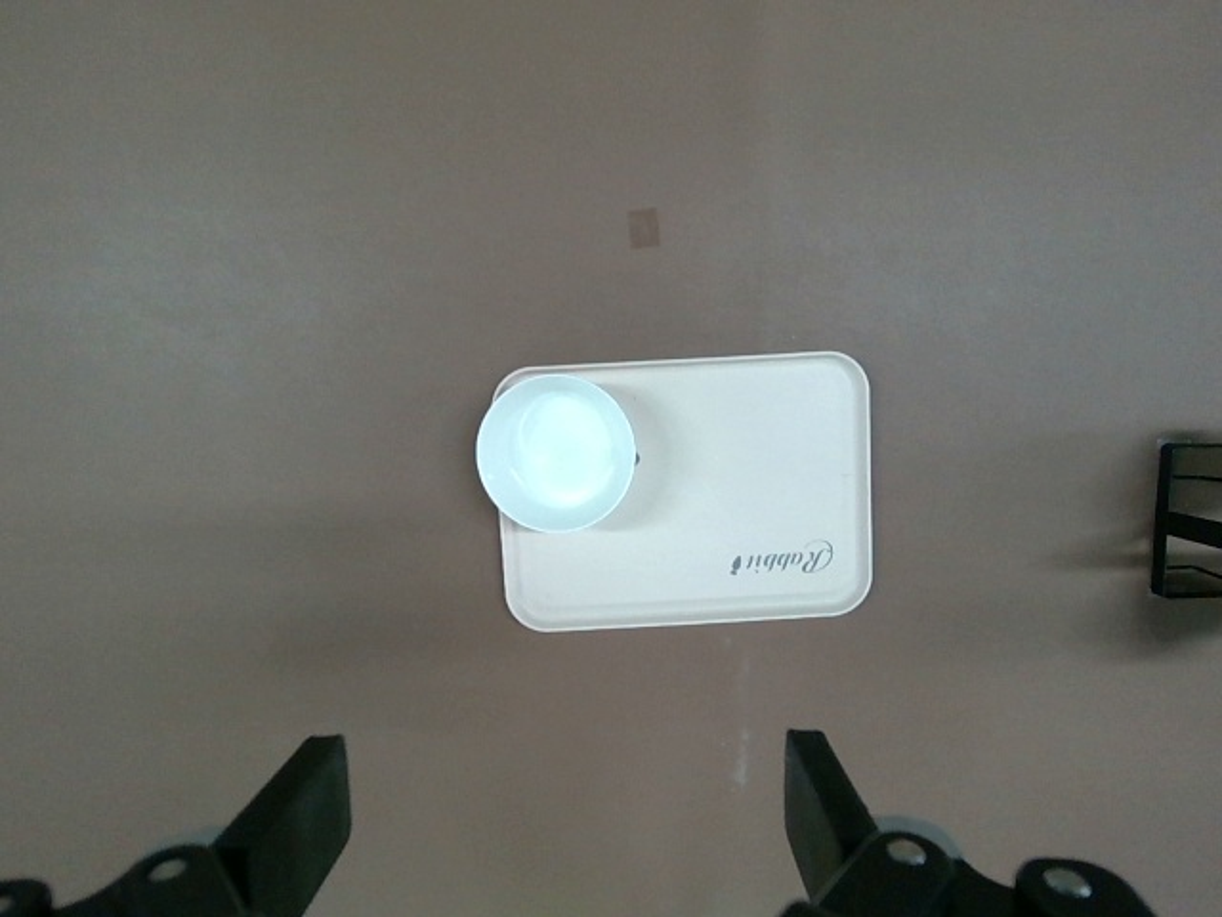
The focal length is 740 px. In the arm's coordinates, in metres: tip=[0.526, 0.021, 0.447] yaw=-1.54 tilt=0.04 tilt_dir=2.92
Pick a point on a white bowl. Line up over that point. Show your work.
White bowl: at (554, 444)
Where the gripper would land: (610, 476)
Error right in the picture ~ -0.044 m
Error up in the picture ~ 0.025 m
Picture right, in the arm's axes = (cos(yaw), sin(yaw)) = (cos(-1.54), sin(-1.54)) = (0.031, -1.000)
Picture up, in the arm's axes = (-sin(yaw), cos(yaw)) = (1.000, 0.031)
Move = error right * picture right + error up * picture up = -0.044 * (0.031, -1.000) + 0.025 * (1.000, 0.031) = (0.024, 0.045) m
Target = tip + move = (0.526, 0.021) + (0.024, 0.045) = (0.550, 0.066) m
Length of the move = sqrt(0.024**2 + 0.045**2) = 0.051 m
Lined up to begin with (within 0.02 m)? 0.051 >= 0.02, so no
